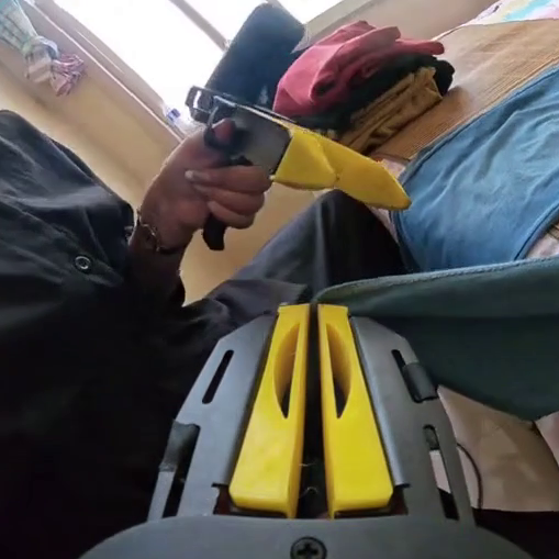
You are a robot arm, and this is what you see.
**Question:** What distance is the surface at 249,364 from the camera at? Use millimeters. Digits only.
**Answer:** 88

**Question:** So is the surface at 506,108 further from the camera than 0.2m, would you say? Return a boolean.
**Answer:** true

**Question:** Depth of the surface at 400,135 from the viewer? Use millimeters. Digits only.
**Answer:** 560

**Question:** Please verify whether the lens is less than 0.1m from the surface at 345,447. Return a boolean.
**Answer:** true

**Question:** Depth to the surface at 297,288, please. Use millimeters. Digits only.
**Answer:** 443

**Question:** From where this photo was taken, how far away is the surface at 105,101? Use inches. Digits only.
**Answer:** 52.6

